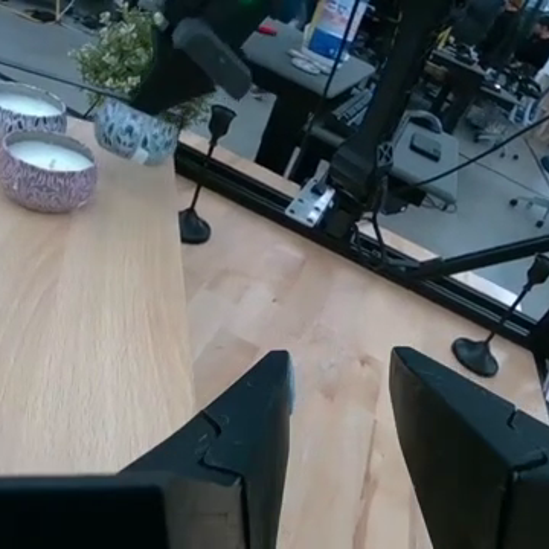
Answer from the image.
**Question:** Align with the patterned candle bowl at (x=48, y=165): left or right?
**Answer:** left

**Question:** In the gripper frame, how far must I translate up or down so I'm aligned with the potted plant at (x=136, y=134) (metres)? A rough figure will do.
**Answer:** up by 0.03 m

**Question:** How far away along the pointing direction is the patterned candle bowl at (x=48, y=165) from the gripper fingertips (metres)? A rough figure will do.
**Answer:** 0.23 m

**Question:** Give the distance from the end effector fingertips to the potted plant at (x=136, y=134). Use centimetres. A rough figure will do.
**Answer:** 33 cm

